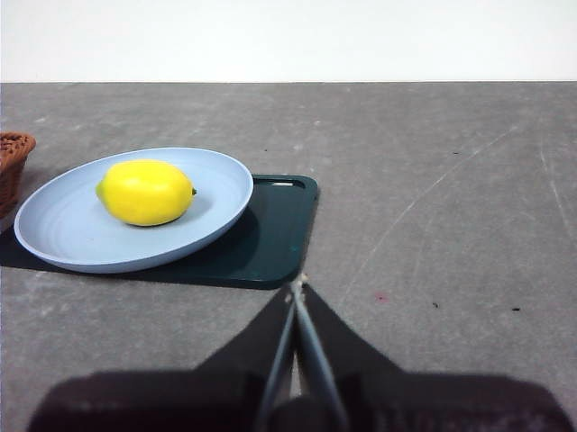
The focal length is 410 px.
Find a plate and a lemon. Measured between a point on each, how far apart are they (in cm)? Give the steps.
Plate: at (54, 236), depth: about 34.3 cm
Lemon: at (145, 193), depth: about 33.2 cm
Offset in the image plane: about 8.8 cm
Depth offset = 34.3 - 33.2 = 1.1 cm
Distance = sqrt(offset in the image plane^2 + depth offset^2) = sqrt(8.8^2 + 1.1^2) = 8.9 cm
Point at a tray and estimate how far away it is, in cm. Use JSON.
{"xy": [266, 238], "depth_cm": 34.8}
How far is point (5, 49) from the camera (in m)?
0.768
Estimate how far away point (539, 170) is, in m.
0.429
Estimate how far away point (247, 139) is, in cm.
53.3
